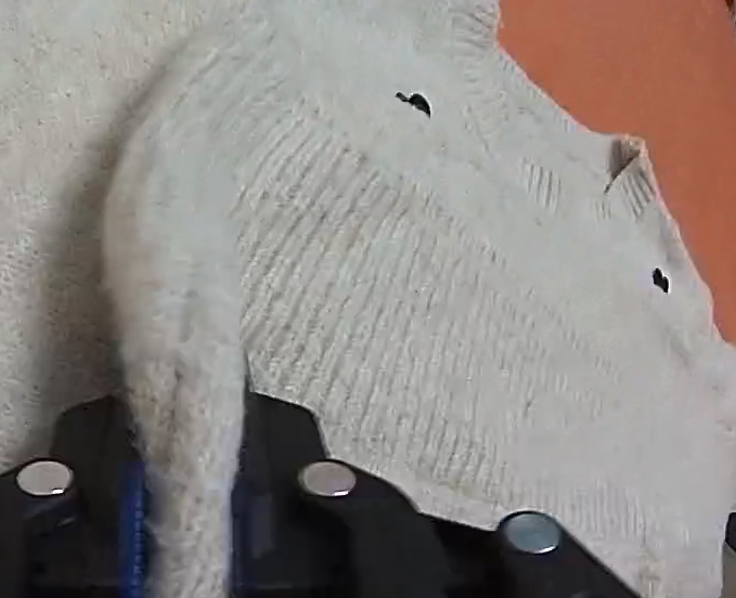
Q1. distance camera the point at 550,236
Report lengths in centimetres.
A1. That's 28.6 centimeters.

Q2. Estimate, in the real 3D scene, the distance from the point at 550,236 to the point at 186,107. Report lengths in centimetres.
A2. Straight line: 18.2 centimeters.

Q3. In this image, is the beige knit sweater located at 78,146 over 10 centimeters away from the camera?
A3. Yep.

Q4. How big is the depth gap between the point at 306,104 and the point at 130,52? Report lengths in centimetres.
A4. The point at 306,104 is 4.0 centimeters farther back.

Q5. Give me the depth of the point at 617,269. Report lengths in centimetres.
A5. Maybe 33.3 centimeters.

